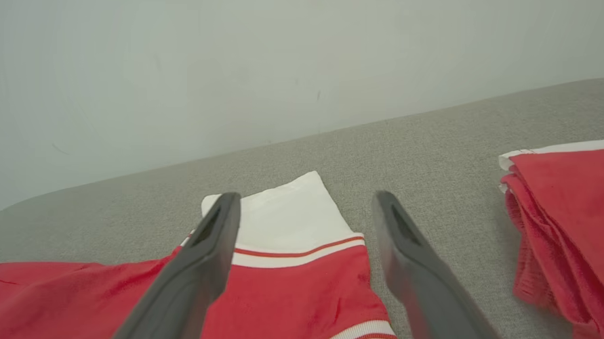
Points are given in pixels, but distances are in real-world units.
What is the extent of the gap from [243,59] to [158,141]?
0.256 metres

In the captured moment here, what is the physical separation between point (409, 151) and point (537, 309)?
192mm

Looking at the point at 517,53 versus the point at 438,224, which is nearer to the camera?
the point at 438,224

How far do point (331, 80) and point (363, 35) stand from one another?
0.302ft

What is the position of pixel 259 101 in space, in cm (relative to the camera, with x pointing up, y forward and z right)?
(12.7, 61.6, -7.9)

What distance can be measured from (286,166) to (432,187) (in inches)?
6.62

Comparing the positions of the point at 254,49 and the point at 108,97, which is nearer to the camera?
the point at 254,49

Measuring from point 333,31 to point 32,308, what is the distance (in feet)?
1.670

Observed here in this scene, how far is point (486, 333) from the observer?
6.0 cm

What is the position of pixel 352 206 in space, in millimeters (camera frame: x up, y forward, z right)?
(-33, 293, 44)

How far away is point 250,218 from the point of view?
309 mm

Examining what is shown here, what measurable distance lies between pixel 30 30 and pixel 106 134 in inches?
8.56

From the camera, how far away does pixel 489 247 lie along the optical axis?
0.734ft

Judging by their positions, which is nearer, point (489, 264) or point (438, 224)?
point (489, 264)

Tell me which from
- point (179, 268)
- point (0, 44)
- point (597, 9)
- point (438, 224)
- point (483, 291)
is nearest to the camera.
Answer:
point (179, 268)

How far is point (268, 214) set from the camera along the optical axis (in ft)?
1.006

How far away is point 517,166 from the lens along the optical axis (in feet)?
0.666

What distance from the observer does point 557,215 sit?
0.167 metres

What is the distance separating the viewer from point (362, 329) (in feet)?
0.638

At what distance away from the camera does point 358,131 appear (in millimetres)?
426

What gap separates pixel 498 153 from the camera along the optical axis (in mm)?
304

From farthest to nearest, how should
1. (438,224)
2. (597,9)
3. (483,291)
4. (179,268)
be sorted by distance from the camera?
1. (597,9)
2. (438,224)
3. (483,291)
4. (179,268)

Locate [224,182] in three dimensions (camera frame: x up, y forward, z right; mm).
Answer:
(-15, 395, -91)
